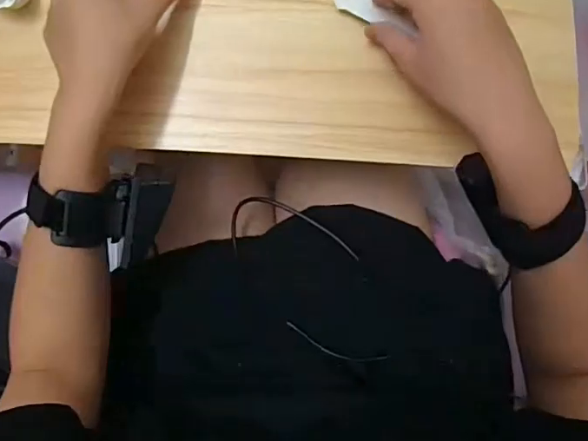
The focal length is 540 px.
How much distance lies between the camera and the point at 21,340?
0.308 meters

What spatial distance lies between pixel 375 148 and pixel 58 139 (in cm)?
21.1

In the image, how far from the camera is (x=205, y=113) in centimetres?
36.3

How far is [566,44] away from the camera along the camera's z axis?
364 mm

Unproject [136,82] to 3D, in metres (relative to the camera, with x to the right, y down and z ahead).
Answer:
(-0.112, -0.098, 0.361)

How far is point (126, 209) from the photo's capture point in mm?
334

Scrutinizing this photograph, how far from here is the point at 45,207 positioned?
0.295m

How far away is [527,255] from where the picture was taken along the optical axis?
1.017 feet

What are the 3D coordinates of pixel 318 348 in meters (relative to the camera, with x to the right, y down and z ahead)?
(0.020, 0.103, 0.426)

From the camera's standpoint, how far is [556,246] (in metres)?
0.304

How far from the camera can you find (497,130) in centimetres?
27.4

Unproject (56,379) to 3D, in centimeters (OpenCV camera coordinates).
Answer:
(-14.8, 10.3, 30.5)

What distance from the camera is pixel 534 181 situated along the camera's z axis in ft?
0.906
